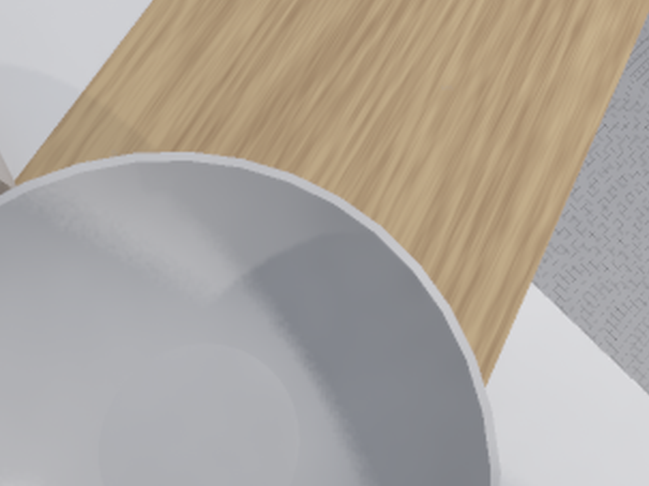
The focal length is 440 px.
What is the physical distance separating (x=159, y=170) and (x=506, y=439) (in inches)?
6.87

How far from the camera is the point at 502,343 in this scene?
196 mm

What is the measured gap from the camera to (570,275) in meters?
1.10

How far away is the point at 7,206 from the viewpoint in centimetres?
13.4

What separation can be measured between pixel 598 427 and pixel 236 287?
16.9 cm

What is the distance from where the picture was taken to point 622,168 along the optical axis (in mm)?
1199

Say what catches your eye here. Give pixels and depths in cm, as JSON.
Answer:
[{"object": "bowl", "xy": [121, 439], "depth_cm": 16.5}]

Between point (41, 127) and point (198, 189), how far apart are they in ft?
0.34

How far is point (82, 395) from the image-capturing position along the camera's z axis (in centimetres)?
16.7

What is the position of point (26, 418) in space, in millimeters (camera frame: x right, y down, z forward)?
(-110, 65, 156)

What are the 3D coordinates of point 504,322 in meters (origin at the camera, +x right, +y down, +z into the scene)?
(0.081, 0.037, 0.199)

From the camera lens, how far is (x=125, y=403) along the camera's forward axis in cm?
17.0

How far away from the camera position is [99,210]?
0.15m

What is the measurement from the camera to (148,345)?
0.577 ft
